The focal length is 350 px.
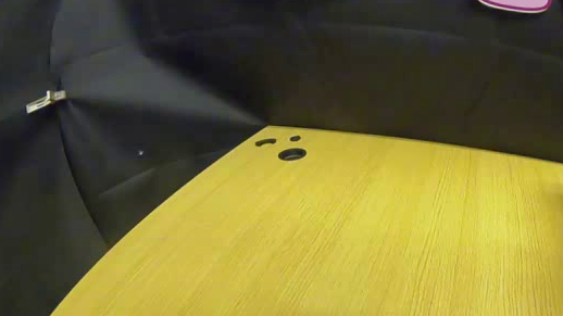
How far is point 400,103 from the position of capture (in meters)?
0.600

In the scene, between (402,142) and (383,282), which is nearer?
(383,282)

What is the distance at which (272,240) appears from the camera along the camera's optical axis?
0.443 metres

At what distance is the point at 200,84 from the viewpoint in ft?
2.523

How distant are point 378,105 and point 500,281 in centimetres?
42.4

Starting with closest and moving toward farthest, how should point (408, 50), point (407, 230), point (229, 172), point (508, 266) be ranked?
point (508, 266), point (407, 230), point (408, 50), point (229, 172)

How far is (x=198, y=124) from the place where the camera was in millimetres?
806

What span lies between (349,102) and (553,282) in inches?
19.59

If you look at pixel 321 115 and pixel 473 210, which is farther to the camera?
pixel 321 115

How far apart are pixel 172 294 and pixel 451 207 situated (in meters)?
0.401

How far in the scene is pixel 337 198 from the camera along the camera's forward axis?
1.691 feet

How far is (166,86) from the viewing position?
773 millimetres

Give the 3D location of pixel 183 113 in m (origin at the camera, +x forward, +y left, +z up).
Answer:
(0.795, 0.236, 0.123)

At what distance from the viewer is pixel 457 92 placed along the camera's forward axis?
53.4cm

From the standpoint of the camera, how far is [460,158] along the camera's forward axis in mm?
601

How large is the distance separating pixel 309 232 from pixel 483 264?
0.226 m

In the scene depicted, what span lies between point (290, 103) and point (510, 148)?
441 mm

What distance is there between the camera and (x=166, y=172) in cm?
83.5

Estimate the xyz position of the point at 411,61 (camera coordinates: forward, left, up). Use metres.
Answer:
(0.542, -0.200, 0.192)

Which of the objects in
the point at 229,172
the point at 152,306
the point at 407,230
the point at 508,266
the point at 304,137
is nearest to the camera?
the point at 508,266

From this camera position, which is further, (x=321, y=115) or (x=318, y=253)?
(x=321, y=115)

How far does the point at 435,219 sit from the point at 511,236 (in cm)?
10.9

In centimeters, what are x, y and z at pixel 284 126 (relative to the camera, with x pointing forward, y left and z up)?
(76.8, -0.3, 7.7)
